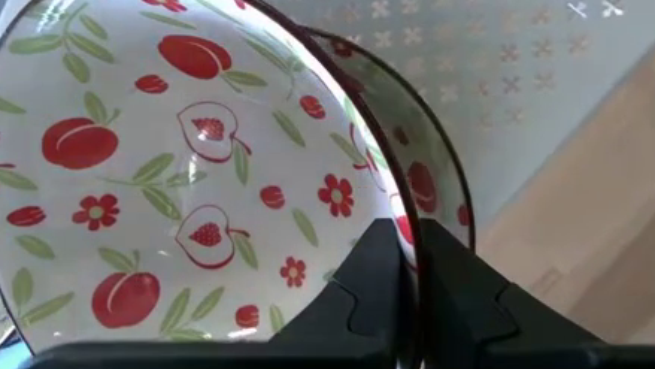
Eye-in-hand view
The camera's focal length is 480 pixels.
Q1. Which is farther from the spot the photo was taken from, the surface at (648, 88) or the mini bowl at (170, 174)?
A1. The surface at (648, 88).

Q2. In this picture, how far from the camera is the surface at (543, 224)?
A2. 12.4 inches.

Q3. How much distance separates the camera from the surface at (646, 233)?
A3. 11.6 inches.

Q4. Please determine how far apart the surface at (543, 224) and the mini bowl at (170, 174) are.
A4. 10.0 inches.

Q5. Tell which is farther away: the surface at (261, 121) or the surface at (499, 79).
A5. The surface at (499, 79).

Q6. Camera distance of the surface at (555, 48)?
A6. 6.2 inches.

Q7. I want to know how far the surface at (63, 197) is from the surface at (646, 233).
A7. 12.5 inches.

